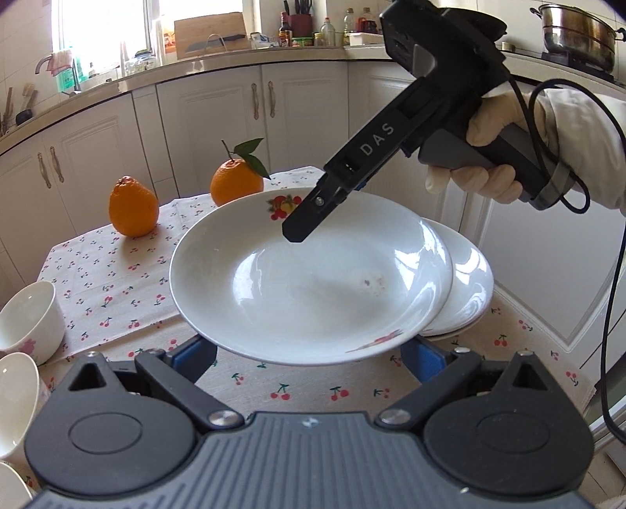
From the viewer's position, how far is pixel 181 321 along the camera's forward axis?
26.4cm

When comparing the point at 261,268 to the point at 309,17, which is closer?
the point at 261,268

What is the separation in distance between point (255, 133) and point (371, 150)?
1026mm

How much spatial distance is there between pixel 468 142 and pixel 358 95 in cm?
107.4

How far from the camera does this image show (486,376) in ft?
0.261

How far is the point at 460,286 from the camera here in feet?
0.868

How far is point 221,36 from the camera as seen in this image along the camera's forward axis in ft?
3.436

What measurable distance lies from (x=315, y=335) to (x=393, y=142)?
0.108 meters

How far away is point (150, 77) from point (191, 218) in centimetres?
67.4

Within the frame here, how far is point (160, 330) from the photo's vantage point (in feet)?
0.838

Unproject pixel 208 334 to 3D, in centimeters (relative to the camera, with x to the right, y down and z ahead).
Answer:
(-4.4, 3.1, 12.0)

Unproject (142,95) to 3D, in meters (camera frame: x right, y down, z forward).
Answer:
(-0.568, -0.564, 0.746)

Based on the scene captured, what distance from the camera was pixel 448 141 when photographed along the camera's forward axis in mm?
166

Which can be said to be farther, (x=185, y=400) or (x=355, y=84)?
(x=355, y=84)

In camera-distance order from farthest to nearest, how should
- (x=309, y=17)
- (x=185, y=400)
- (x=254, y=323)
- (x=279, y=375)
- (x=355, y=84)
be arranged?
1. (x=309, y=17)
2. (x=355, y=84)
3. (x=279, y=375)
4. (x=254, y=323)
5. (x=185, y=400)

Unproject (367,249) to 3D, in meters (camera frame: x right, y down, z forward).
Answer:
(0.041, -0.009, 0.208)

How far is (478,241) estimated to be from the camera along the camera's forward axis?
2.615 ft

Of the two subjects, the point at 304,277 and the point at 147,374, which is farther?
the point at 304,277

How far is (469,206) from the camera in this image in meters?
0.787

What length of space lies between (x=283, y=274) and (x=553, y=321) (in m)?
0.834

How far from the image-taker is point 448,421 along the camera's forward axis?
0.176 ft

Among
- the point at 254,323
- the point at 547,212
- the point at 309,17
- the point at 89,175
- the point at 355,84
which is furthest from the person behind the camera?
the point at 309,17

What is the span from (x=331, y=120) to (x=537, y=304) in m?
1.040
